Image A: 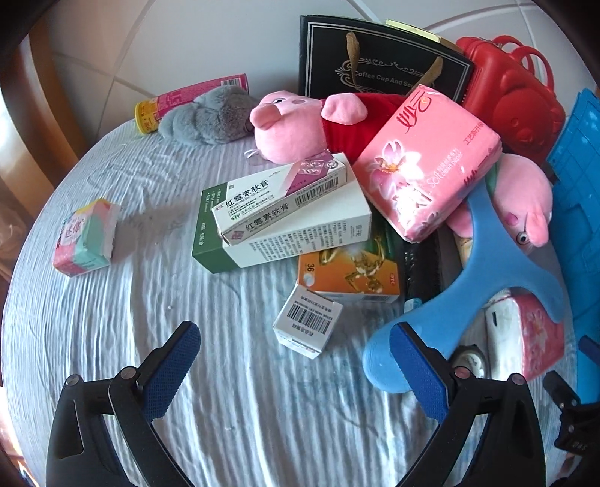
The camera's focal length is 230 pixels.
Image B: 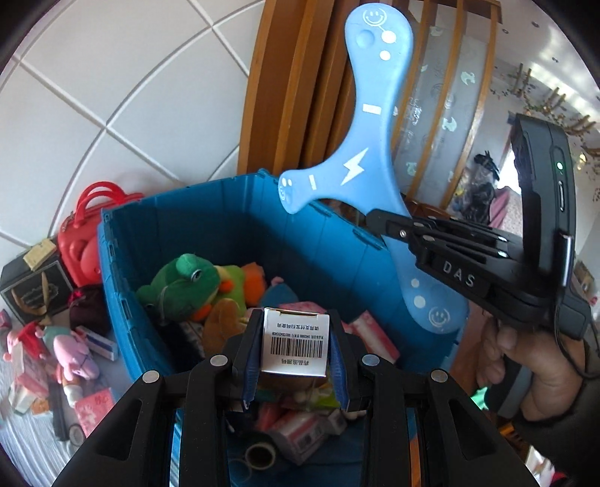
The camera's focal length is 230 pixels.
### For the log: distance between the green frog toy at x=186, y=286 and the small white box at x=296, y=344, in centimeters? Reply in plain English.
The straight-line distance between the green frog toy at x=186, y=286 and the small white box at x=296, y=344 is 25.6 cm.

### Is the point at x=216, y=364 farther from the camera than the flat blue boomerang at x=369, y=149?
No

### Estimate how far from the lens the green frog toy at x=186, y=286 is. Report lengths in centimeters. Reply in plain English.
From the viewpoint of this photo, the green frog toy at x=186, y=286 is 30.2 cm away.

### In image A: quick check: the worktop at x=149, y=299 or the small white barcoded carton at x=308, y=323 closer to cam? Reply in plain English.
Comparing the worktop at x=149, y=299 with the small white barcoded carton at x=308, y=323, the nearer to the camera is the small white barcoded carton.

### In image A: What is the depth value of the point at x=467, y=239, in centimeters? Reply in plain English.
From the lens, the point at x=467, y=239 is about 17.9 cm away.

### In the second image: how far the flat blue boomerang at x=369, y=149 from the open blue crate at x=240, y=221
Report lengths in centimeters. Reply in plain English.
Going straight from the flat blue boomerang at x=369, y=149 to the open blue crate at x=240, y=221 covers 49.6 cm.

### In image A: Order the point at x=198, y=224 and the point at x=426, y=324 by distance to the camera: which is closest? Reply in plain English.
Looking at the point at x=198, y=224 and the point at x=426, y=324, the camera sits closer to the point at x=426, y=324.

